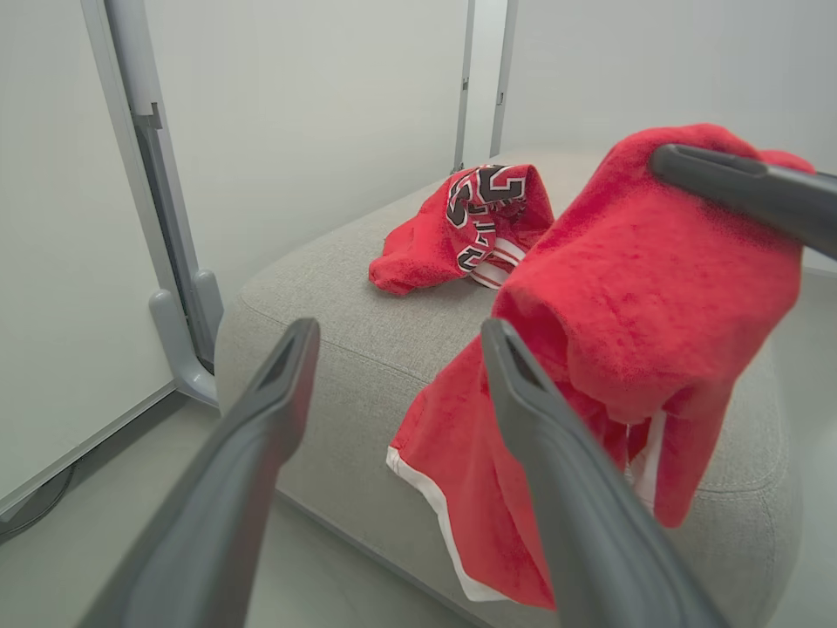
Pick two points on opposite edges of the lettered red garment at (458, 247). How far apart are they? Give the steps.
True size ≈ 14.3 cm
Opposite edges: (415, 288), (537, 173)
Size in the image = √((537 - 415)² + (288 - 173)²) = 168 px
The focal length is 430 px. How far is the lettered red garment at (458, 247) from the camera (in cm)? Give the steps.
Distance from the camera = focal length × true size / size in the image = 430 × 14.3 / 168 = 36.6 cm
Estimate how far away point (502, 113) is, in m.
1.382
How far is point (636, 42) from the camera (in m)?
1.079
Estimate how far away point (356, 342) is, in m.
0.381
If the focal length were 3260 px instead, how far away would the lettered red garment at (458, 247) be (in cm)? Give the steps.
Distance from the camera = focal length × true size / size in the image = 3260 × 14.3 / 168 = 277.5 cm
